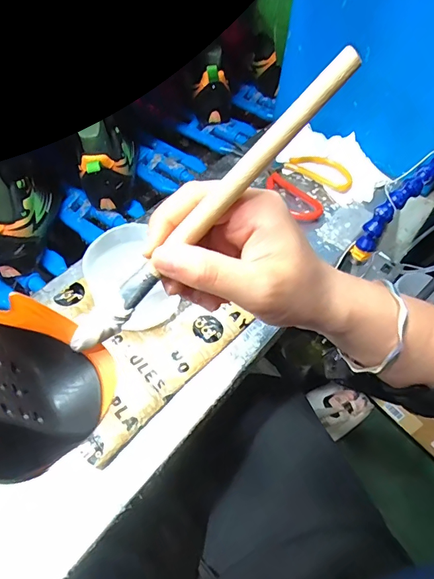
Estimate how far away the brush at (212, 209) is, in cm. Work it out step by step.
Edge pixels: (360, 56), (77, 350)
Actual span parallel to the image plane: about 19.7 cm
Apparent span = sqrt((360 - 77)^2 + (350 - 56)^2) = 408 px
Focal length: about 420 px
Depth = focal length * actual span / apparent span = 420 * 19.7 / 408 = 20.3 cm
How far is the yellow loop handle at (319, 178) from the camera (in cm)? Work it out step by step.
Edge pixels: (290, 158), (351, 186)
Actual span parallel to the image plane: about 10.0 cm
Apparent span = sqrt((351 - 290)^2 + (186 - 158)^2) = 67 px
Depth = focal length * actual span / apparent span = 420 * 10.0 / 67 = 62.7 cm
